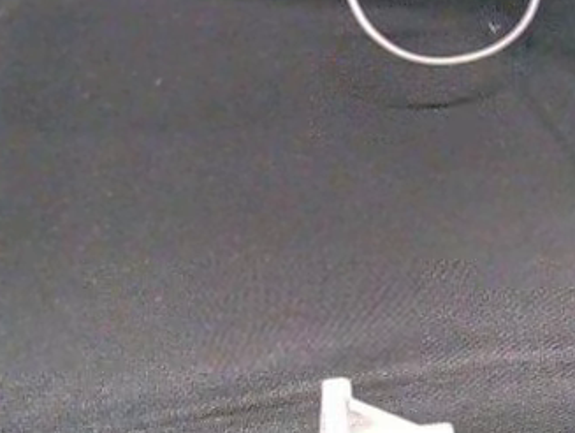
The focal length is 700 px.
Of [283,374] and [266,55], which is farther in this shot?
[266,55]

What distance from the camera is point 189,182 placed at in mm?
275

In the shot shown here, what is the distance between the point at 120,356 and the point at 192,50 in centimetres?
16.3

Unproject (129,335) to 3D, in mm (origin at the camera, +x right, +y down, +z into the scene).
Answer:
(-52, 39, 230)

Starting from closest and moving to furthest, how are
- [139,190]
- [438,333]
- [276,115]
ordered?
[438,333] → [139,190] → [276,115]

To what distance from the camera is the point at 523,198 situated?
269mm

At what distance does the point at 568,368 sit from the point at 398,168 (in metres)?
0.102

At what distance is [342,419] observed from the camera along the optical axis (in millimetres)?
164

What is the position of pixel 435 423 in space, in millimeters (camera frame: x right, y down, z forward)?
(45, 63, 209)

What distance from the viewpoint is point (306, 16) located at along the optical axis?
13.67 inches

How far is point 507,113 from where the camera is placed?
30.2 centimetres

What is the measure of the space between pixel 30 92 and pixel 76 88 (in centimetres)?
2.0

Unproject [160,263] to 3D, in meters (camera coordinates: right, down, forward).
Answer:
(-0.045, 0.017, 0.249)

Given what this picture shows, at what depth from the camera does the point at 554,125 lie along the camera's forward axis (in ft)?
0.976

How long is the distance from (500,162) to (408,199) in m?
0.045

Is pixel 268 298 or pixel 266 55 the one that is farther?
pixel 266 55

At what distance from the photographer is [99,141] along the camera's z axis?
11.42 inches

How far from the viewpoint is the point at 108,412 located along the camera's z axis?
0.695 feet

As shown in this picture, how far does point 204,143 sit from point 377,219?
8.0cm

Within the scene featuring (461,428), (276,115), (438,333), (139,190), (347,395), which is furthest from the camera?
(276,115)

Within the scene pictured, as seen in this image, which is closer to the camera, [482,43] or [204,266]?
[204,266]

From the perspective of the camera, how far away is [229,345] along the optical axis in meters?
0.227

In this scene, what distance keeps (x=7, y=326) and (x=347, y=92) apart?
0.559 ft
